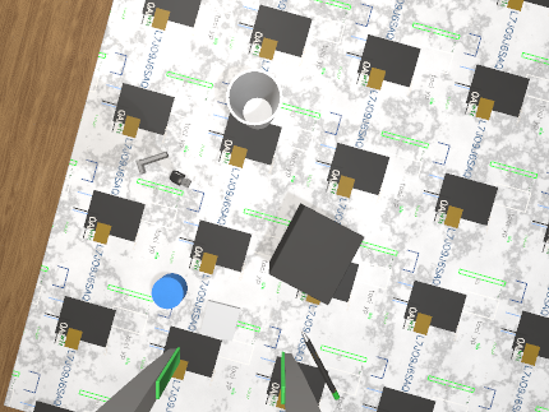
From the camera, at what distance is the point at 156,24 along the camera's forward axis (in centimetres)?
49.2

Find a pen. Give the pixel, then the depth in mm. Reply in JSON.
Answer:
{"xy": [321, 366], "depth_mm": 508}

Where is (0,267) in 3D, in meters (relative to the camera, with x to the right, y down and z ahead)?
(-0.951, 0.212, 1.194)

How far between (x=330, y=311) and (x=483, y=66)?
1.373 feet

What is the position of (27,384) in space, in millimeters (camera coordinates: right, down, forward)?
(-367, 265, 517)

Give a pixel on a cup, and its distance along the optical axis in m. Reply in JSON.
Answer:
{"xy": [254, 97], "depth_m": 0.491}

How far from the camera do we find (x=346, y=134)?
50.1 centimetres

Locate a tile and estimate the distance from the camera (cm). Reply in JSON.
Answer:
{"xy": [220, 320], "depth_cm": 50.8}

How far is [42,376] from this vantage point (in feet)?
1.696

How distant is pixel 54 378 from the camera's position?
1.696 ft

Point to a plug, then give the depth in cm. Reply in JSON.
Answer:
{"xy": [179, 179], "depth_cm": 49.5}

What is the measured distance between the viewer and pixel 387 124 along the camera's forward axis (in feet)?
1.641

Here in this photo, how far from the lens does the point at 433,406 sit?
0.520 meters

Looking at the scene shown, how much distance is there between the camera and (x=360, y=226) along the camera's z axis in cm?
50.7

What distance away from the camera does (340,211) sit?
50.6 cm

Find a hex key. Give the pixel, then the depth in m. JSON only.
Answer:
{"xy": [150, 160], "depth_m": 0.493}

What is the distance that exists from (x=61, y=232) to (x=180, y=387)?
28.7 cm

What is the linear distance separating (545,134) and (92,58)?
1.276 meters

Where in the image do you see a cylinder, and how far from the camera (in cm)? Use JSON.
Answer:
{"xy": [169, 291], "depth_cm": 48.7}

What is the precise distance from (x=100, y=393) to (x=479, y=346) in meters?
0.561
